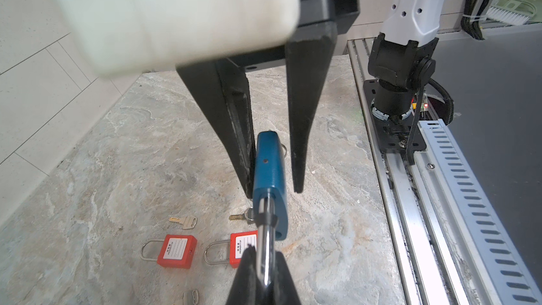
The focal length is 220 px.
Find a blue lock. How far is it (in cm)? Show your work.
Location: (270, 180)
Edges: (253, 186), (285, 184)
Size in the image = √((285 − 253)² + (186 − 184)²) = 32 px
Physical size ≈ 1.6 cm
Distance = focal length × physical size ÷ size in the image = 220 × 1.6 ÷ 32 = 11.0 cm
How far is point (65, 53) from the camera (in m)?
0.58
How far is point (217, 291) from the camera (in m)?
0.29
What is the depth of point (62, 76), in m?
0.57
